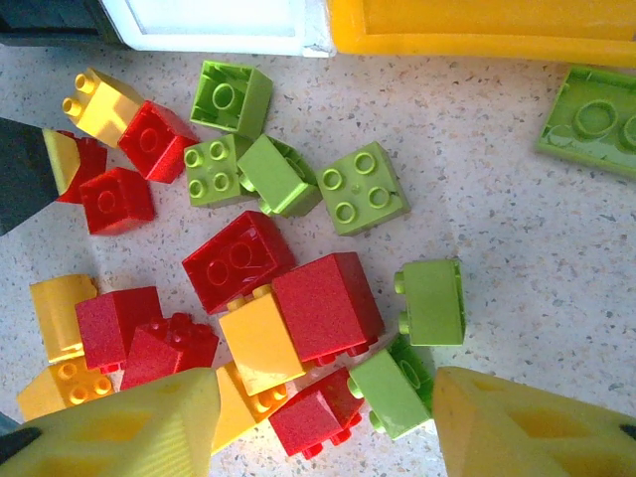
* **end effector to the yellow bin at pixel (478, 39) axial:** 87 mm
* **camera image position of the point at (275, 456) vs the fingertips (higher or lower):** Lower
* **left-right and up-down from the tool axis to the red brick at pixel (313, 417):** Left by 4 mm; down by 67 mm
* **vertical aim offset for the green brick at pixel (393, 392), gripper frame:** Down by 47 mm
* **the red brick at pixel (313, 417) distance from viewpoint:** 164 mm
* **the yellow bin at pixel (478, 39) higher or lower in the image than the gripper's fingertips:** Higher
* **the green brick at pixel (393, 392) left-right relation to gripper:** Right
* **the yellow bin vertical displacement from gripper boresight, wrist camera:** Up by 76 mm
